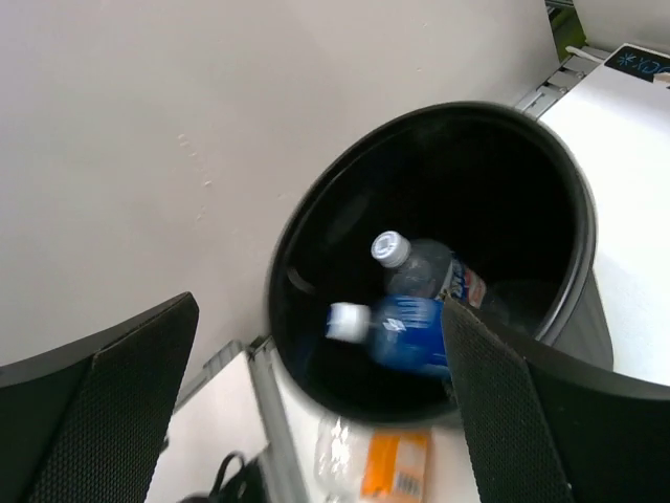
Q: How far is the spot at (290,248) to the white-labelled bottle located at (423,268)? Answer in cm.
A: 12.1 centimeters
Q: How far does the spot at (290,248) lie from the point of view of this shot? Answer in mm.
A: 359 millimeters
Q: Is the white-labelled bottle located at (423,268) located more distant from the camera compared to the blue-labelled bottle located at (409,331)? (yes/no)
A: yes
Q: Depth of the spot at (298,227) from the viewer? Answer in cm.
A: 36.3 centimeters
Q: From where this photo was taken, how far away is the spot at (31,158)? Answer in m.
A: 0.457 meters
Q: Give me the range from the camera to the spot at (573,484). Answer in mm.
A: 70 millimeters
